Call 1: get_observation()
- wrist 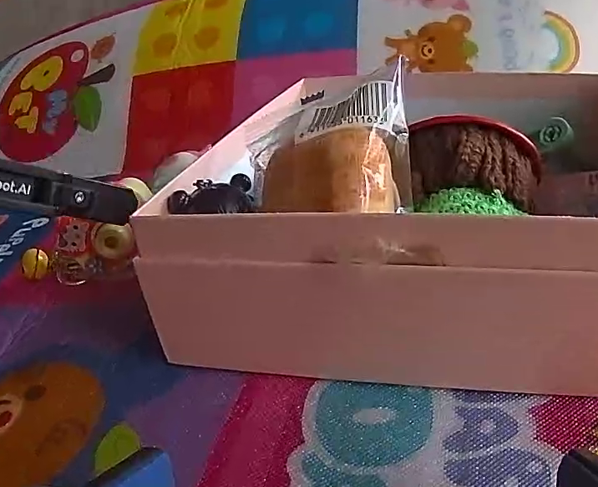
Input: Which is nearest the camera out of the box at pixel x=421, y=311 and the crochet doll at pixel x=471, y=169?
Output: box
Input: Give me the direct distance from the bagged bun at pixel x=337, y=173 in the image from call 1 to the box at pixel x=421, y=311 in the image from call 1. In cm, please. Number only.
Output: 5.8
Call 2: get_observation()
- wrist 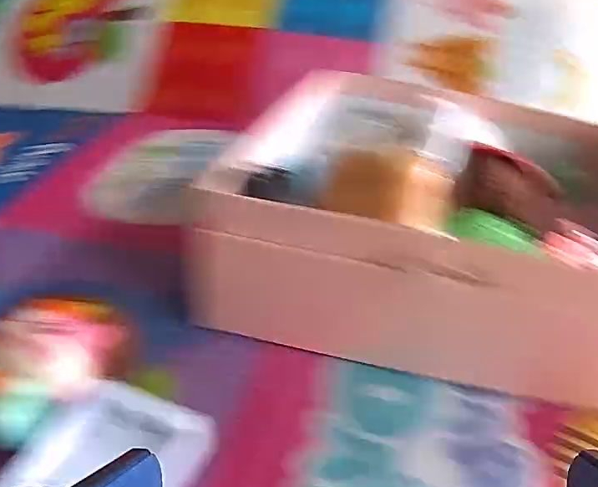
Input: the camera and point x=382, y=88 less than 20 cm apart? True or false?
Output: False
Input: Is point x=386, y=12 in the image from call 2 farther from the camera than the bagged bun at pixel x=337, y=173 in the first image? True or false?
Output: True
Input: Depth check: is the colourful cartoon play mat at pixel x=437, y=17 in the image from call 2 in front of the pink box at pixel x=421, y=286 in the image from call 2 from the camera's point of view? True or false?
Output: False
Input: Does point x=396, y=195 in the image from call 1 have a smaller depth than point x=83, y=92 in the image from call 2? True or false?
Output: True
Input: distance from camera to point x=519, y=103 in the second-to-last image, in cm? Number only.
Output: 34.0
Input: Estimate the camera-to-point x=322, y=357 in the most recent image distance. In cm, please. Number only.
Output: 26.9
